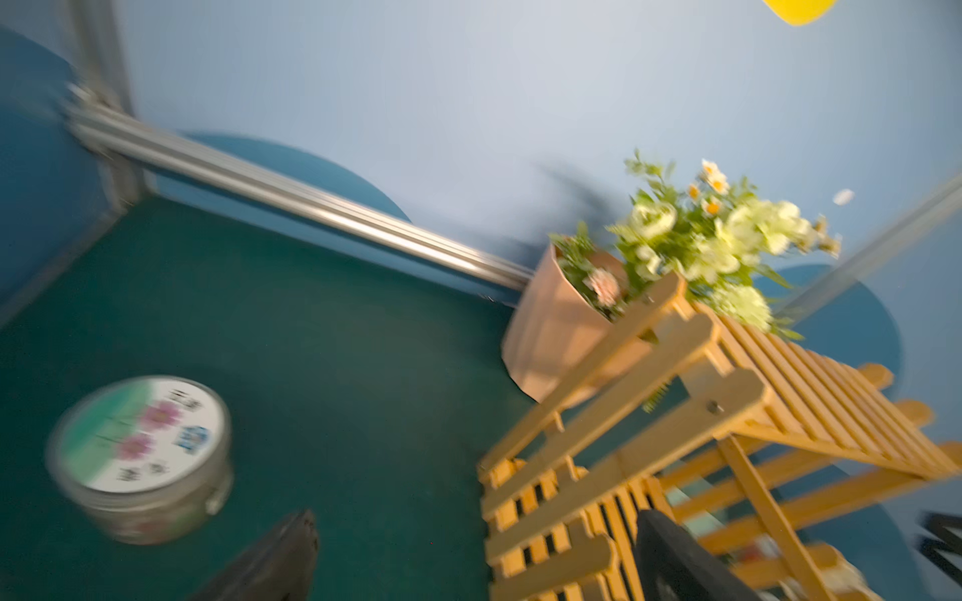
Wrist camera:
[request] The flower pot at column 556, row 328: how far in front of the fingers, along the direction the hand points?
1) 5 in
2) 7 in
3) 3 in
4) 11 in
[reply] 4
[request] What is the projected distance from the fingertips to the container at column 138, row 447 along the approach direction? (Unit: inches) A rough figure will do.
[reply] 3 in
[request] pointing line of jaws within 2 in of the slatted rack at column 769, row 393
1) Yes
2) No
[reply] 2
[request] How far to the left or right of where the gripper is pointing is the container at column 138, row 447?
1) right 8 in
2) left 8 in
[reply] 2
[request] sideways offset the flower pot at column 556, row 328 vs gripper
1) left 4 in
2) right 4 in
[reply] 2
